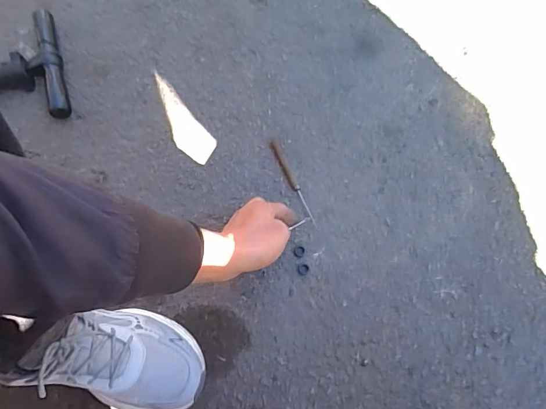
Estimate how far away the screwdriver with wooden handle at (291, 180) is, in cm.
60.2
